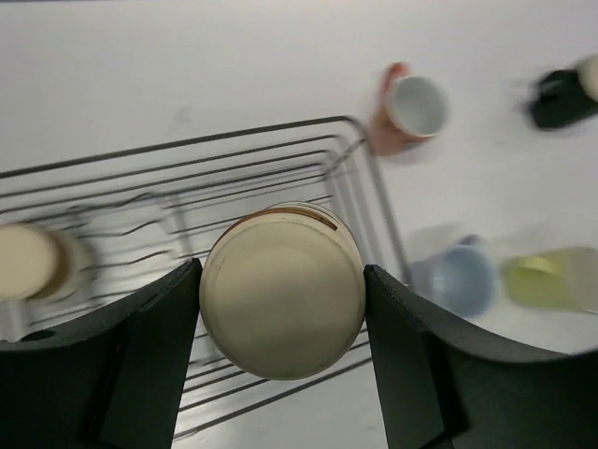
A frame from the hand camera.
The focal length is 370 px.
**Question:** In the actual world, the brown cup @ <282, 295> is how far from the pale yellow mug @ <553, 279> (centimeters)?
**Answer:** Around 44.5 cm

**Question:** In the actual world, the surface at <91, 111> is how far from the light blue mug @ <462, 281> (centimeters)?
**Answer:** Around 51.1 cm

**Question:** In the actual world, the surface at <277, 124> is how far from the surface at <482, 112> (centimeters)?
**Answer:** Around 34.1 cm

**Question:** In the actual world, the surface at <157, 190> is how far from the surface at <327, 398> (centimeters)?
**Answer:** Around 33.0 cm

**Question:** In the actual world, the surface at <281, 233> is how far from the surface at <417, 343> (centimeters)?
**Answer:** Around 6.1 cm

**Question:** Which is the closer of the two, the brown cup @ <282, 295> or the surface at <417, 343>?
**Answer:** The surface at <417, 343>

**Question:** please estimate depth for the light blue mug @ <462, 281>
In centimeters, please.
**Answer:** Around 46.7 cm

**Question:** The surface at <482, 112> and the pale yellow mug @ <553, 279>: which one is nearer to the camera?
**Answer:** The pale yellow mug @ <553, 279>

